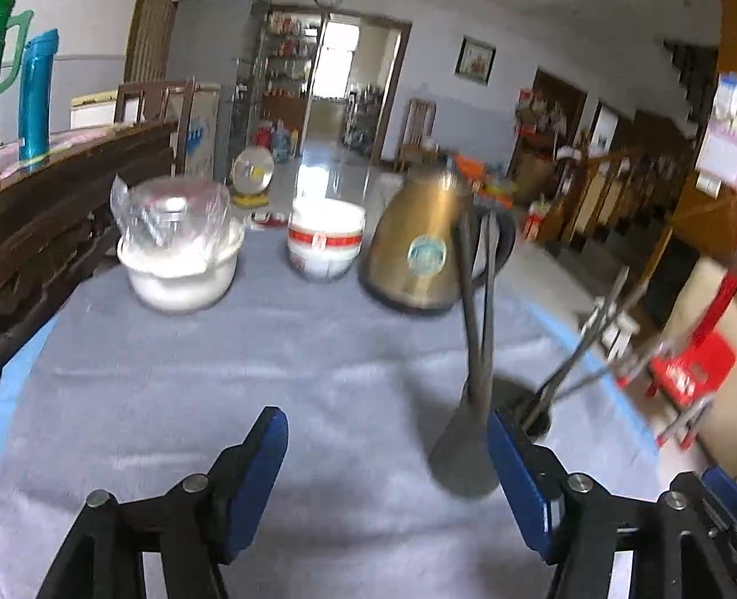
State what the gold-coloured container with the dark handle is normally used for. Boiling and pouring water
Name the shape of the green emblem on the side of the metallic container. Round
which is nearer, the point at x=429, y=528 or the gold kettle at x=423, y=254 point at x=429, y=528
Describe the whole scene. A table covered with a grey-blue cloth stands in a home, holding a kettle, white bowls and a dark cup with long utensils. Black gripper fingers with blue pads reach in from the bottom edge. Behind the table are a doorway, shelves, a framed picture on the wall and a staircase on the right.
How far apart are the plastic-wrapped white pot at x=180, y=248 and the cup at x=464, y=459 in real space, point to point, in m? 0.373
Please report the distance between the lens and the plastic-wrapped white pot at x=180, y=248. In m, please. 0.375
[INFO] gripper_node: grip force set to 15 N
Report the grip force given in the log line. The grip force was set to 15 N.
